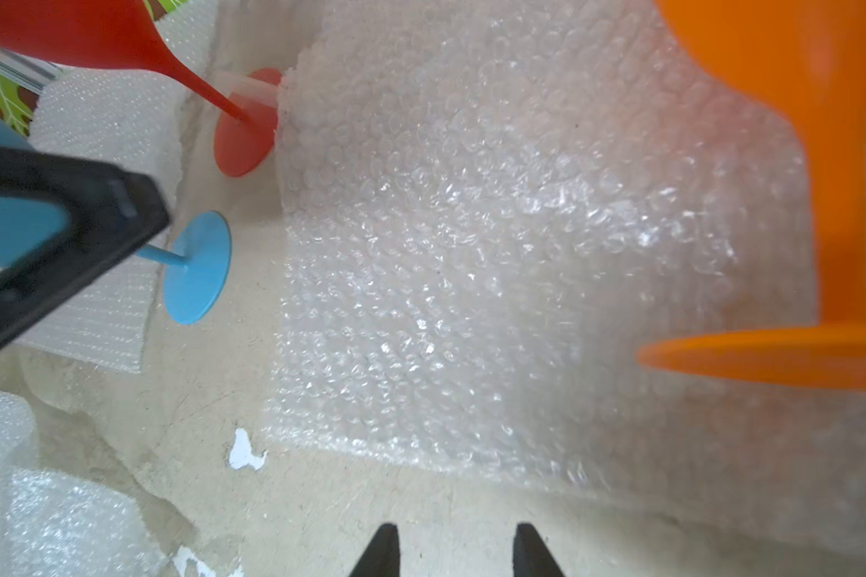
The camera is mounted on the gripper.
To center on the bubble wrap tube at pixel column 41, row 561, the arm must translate left.
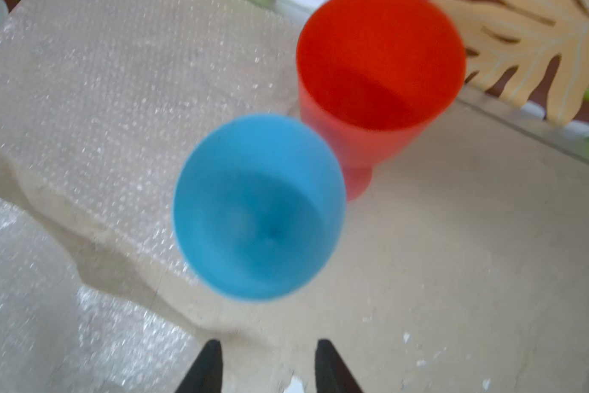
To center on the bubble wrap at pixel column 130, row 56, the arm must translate left.
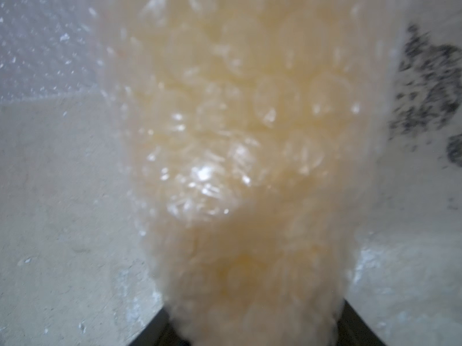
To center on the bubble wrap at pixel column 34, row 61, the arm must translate left.
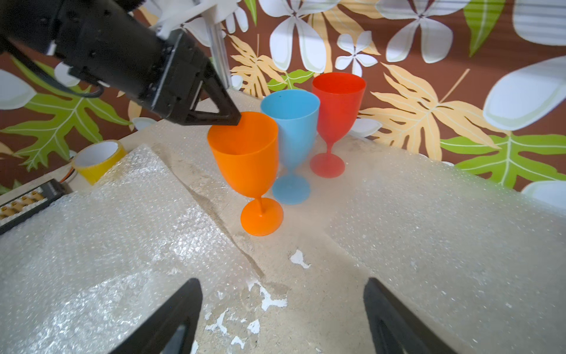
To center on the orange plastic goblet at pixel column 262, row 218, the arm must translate left.
